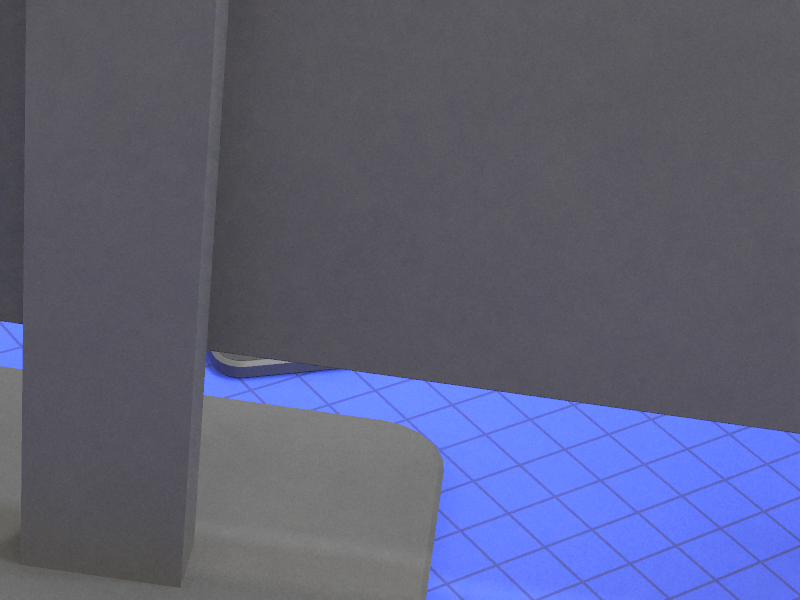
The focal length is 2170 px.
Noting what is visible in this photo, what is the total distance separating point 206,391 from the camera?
850 mm

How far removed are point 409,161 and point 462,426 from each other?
0.660ft

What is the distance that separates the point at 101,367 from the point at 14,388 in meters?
0.142

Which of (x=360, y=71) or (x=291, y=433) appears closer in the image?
(x=360, y=71)

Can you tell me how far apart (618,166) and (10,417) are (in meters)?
0.268

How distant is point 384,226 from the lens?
26.90 inches

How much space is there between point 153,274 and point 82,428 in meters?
0.066

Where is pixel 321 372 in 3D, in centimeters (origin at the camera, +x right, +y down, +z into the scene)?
(-3.1, 2.9, 87.0)

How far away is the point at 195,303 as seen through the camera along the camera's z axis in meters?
0.674

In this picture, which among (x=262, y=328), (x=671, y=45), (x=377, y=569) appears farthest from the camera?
(x=377, y=569)

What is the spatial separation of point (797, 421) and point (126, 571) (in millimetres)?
229

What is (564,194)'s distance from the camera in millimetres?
671

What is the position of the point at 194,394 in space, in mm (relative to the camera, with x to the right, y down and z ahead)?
(-66, 30, 697)

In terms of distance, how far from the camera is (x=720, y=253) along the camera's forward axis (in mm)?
676

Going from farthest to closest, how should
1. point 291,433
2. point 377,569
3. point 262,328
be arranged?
point 291,433 > point 377,569 > point 262,328

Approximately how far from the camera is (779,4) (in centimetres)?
63.1

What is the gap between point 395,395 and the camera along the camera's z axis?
0.861 meters

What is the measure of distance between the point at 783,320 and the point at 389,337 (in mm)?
126

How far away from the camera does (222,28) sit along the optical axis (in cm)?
64.1

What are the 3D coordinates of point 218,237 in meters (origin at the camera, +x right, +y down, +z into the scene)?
(-0.058, -0.020, 0.692)

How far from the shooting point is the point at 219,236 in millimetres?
691

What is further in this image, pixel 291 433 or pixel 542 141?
pixel 291 433
